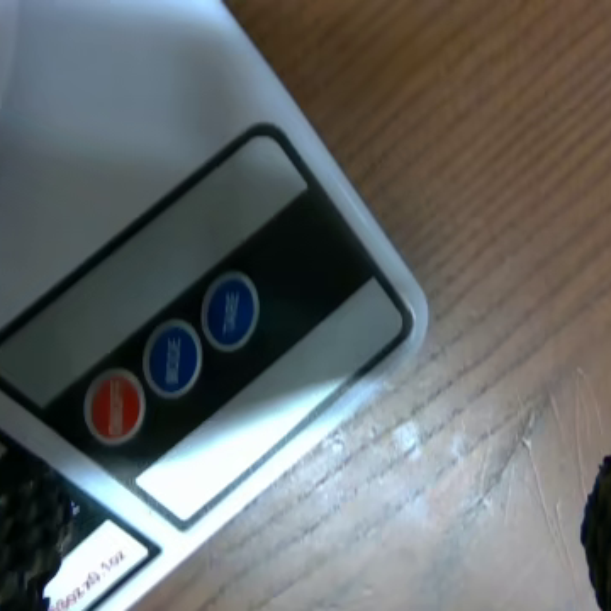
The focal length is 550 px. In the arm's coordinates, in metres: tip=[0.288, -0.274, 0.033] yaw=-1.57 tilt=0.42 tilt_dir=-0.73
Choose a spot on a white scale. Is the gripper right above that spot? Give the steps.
White scale: pixel (102, 287)
Spot straight below the gripper: (293, 442)
Offset right in the picture ≈ -0.037 m
Offset up in the picture ≈ 0.036 m
Picture right, in the arm's axes = (cos(yaw), sin(yaw)) = (cos(-1.57), sin(-1.57)) = (0.001, -1.000)
Picture up, in the arm's axes = (-sin(yaw), cos(yaw)) = (1.000, 0.001)
Move = offset right × picture right + offset up × picture up = -0.037 × (0.001, -1.000) + 0.036 × (1.000, 0.001) = (0.036, 0.037) m
New position = tip + move = (0.288, -0.274) + (0.036, 0.037) = (0.324, -0.237) m
Length of the move = √(0.036² + 0.037²) = 0.052 m
Lined up (within 0.02 m)? 0.052 ≥ 0.02, so no
